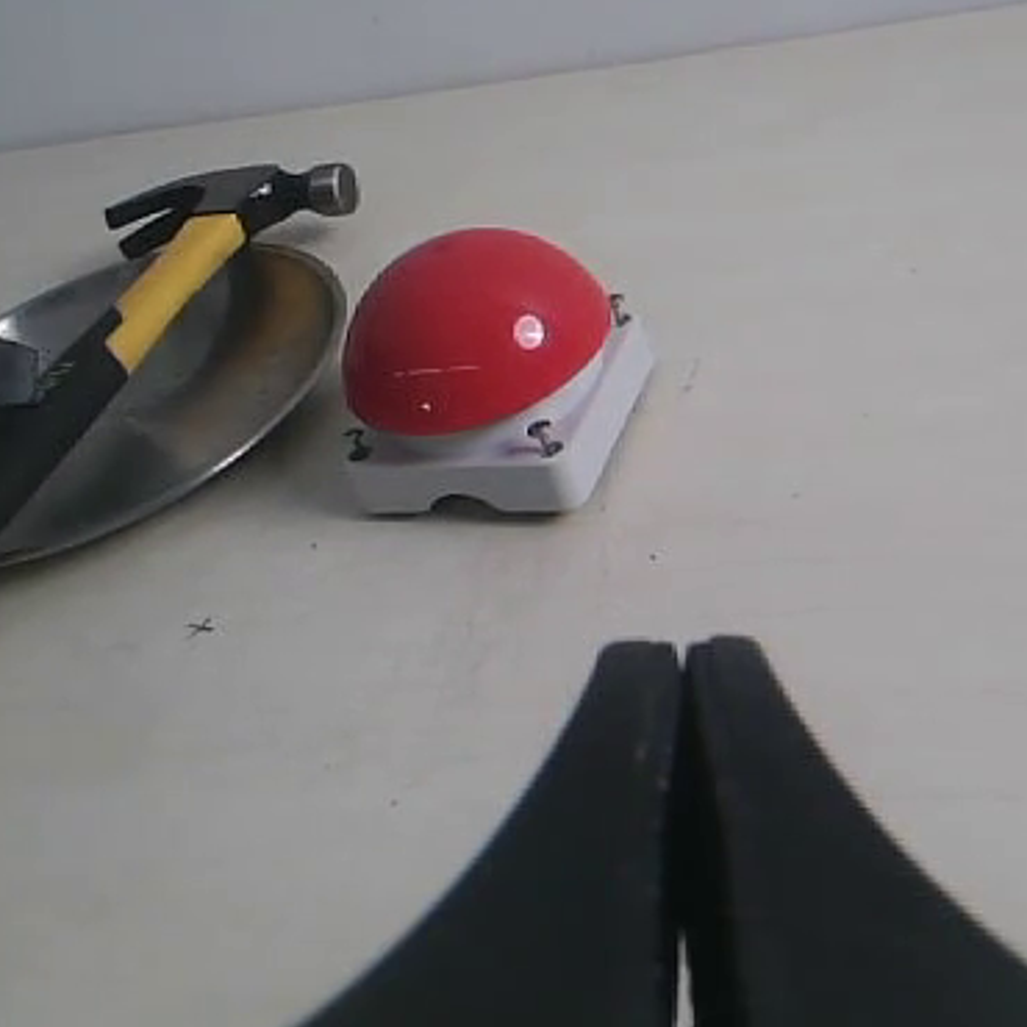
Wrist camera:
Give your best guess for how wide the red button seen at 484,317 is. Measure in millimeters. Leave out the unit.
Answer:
89
